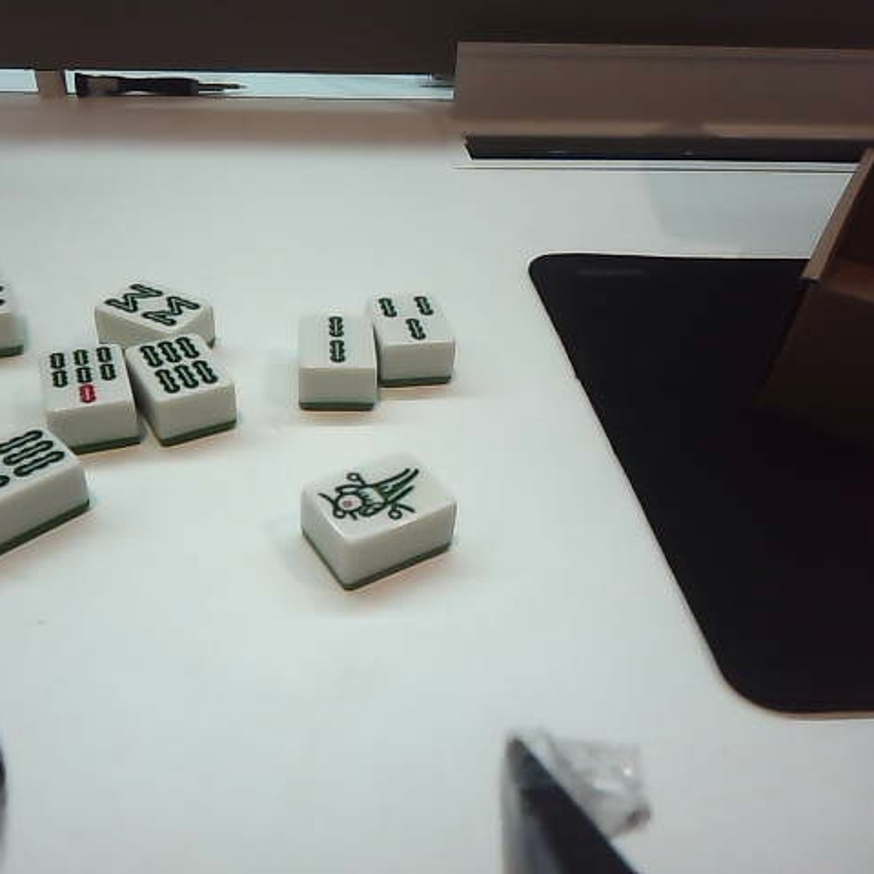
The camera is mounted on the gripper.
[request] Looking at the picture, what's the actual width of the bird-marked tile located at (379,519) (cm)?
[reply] About 5.0 centimetres.
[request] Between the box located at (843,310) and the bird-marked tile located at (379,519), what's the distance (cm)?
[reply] About 19.5 centimetres.
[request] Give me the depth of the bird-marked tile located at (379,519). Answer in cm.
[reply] About 26.6 centimetres.
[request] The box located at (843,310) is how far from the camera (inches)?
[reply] About 12.2 inches.
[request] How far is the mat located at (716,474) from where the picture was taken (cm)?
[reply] About 31.9 centimetres.
